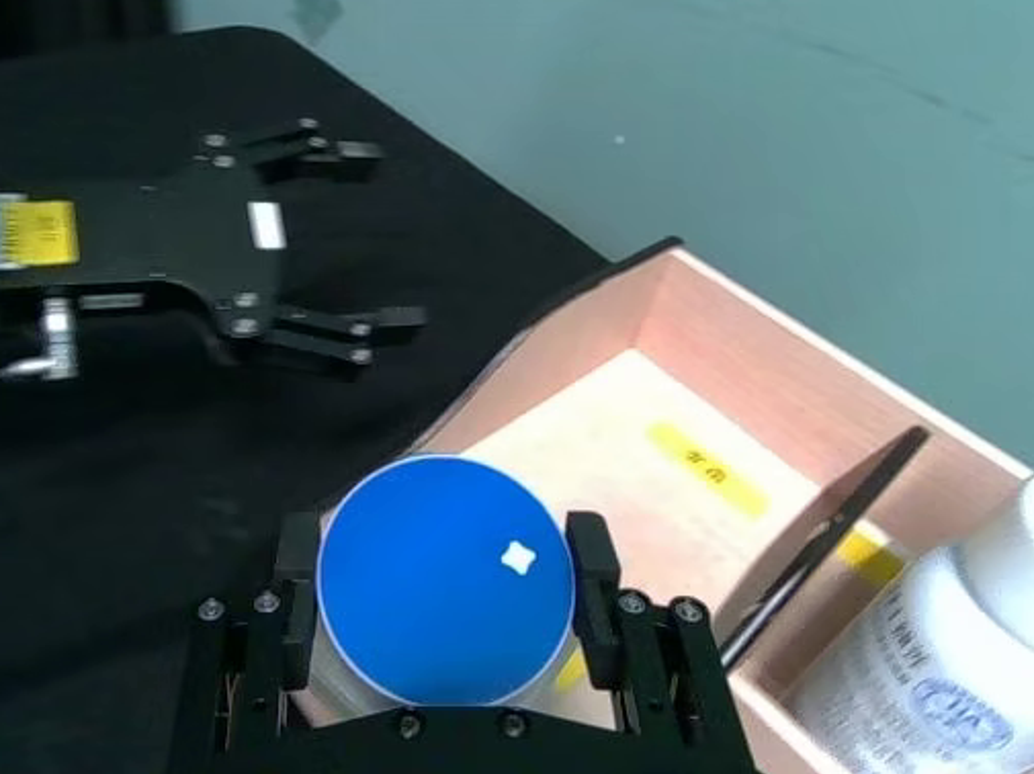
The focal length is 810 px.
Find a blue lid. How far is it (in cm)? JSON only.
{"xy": [445, 582], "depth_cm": 14.9}
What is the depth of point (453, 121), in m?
0.64
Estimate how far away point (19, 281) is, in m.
0.26
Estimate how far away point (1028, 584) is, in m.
0.16
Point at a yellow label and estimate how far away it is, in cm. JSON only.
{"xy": [35, 232], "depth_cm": 26.5}
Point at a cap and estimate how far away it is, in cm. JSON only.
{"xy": [1014, 560], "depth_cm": 16.5}
